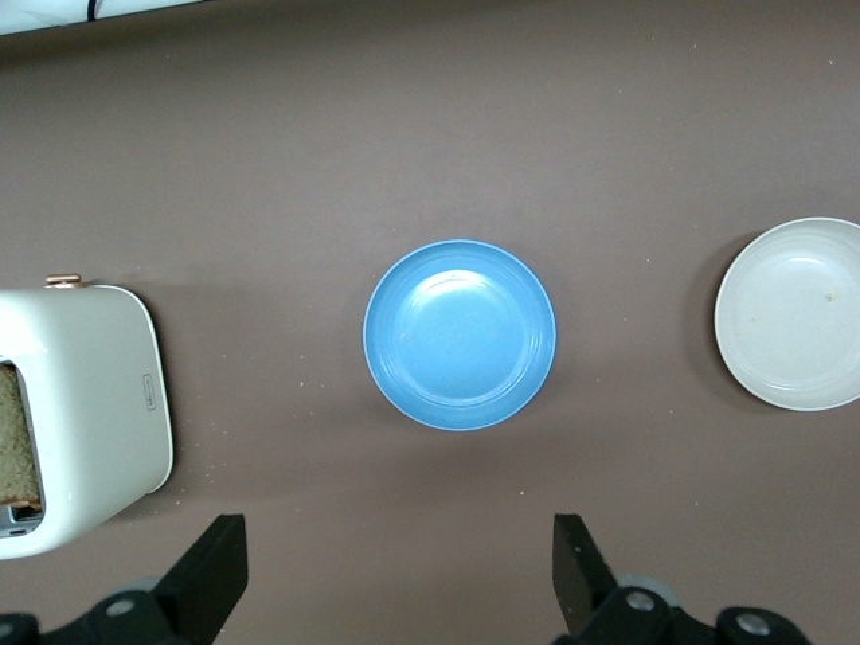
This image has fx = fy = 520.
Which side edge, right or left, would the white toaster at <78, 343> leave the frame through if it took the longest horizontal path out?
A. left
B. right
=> B
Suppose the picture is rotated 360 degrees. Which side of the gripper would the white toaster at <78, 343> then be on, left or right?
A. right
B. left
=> B
